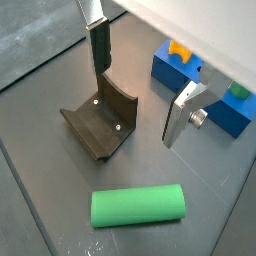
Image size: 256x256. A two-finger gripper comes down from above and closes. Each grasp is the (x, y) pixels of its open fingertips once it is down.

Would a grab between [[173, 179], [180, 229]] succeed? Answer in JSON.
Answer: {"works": false, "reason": "off_balance"}

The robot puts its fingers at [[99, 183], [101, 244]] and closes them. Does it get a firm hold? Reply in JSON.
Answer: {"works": false, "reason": "off_balance"}

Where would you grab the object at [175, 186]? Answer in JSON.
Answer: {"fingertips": [[135, 183], [139, 233]]}

